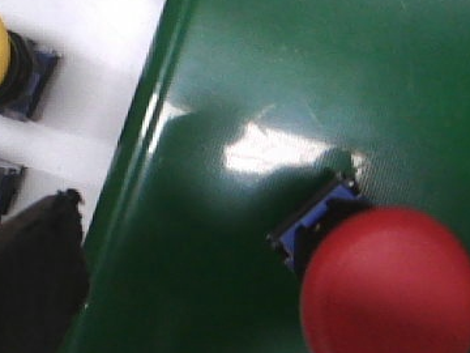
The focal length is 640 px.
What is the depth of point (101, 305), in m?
0.192
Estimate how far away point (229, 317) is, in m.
0.198
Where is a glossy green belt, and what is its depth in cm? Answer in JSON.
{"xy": [448, 130], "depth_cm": 21.4}
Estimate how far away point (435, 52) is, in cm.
21.5
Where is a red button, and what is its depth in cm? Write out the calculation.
Pixel: (391, 301)
Edge pixels: (300, 317), (469, 257)
Size in pixels = sqrt((469 - 300)^2 + (317 - 257)^2) = 179 px
True size: about 4.1 cm
Depth = focal length * true size / size in pixels = 640 * 4.1 / 179 = 14.7 cm
